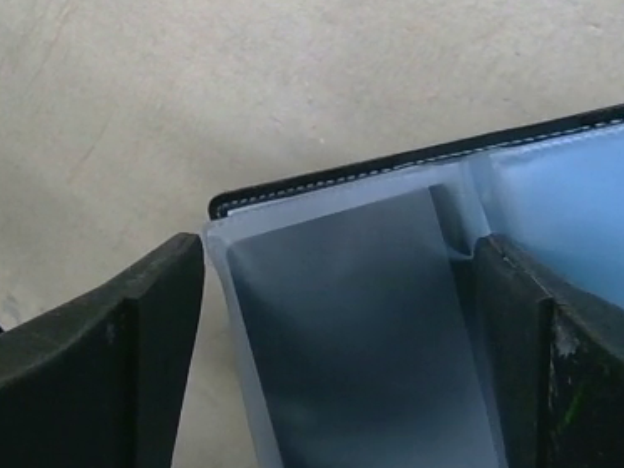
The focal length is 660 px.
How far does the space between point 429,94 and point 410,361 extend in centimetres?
6.1

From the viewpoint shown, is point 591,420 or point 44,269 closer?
point 591,420

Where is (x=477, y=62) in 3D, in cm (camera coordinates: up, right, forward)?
(3.8, 3.7, 14.2)

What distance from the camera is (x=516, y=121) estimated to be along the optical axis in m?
0.141

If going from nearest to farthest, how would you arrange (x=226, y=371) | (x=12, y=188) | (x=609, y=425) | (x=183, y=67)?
(x=609, y=425)
(x=183, y=67)
(x=226, y=371)
(x=12, y=188)

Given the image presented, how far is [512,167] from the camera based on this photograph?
134mm

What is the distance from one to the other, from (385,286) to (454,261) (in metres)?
0.016

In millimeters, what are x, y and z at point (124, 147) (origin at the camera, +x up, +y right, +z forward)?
(27, -58, 204)

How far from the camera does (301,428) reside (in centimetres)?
14.8

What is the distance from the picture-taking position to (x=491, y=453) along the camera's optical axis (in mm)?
152

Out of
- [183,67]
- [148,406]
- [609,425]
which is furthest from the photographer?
[183,67]

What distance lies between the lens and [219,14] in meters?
0.173

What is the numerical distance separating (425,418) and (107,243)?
123mm

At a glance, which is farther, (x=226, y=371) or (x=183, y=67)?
(x=226, y=371)

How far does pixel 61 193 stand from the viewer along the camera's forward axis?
22.6 cm

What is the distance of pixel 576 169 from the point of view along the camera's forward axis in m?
0.128

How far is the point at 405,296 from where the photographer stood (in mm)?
144

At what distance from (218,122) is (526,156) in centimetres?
8.8

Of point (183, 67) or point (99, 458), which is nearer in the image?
point (99, 458)

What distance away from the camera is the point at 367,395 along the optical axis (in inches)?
5.81

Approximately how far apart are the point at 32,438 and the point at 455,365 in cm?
9.8

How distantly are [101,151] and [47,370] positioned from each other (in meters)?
0.144

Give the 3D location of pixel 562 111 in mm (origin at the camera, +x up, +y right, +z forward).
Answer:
(26, 53, 135)
